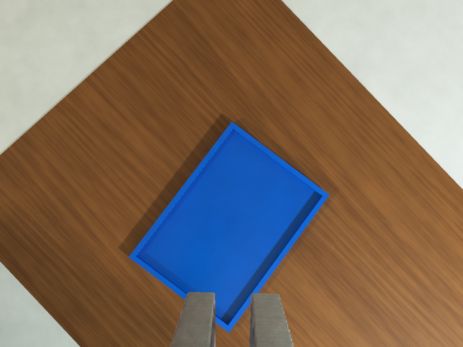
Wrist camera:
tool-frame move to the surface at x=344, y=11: 12.6 centimetres to the right; 12.5 centimetres up; 40.2 centimetres forward
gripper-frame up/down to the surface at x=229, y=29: 10.4 centimetres up
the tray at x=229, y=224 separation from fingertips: 31.9 centimetres
